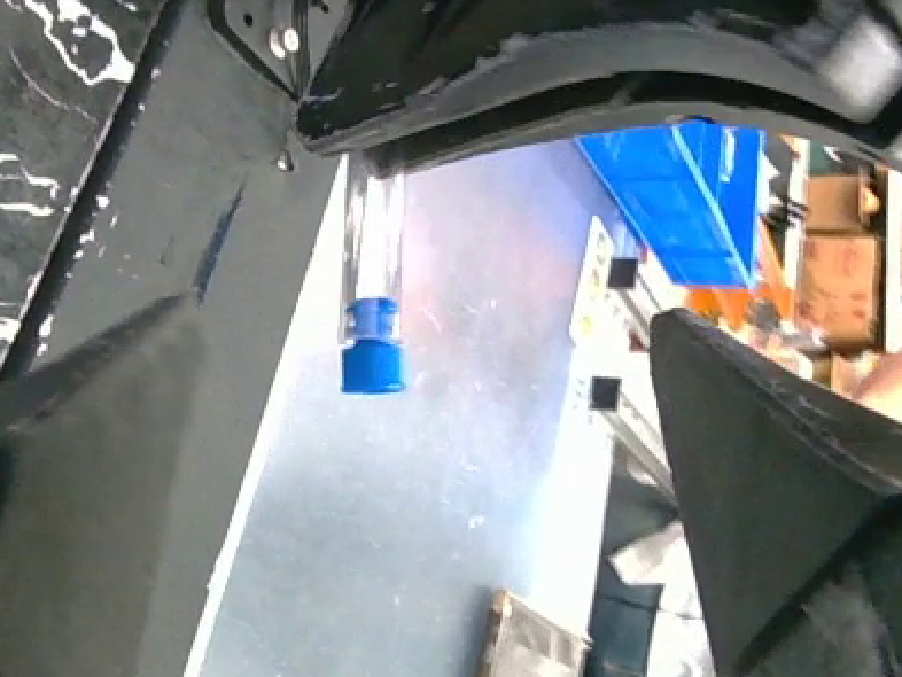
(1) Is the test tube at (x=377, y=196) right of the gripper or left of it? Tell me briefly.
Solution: The test tube? left.
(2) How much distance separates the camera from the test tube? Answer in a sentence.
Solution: Its depth is about 19.0 cm.
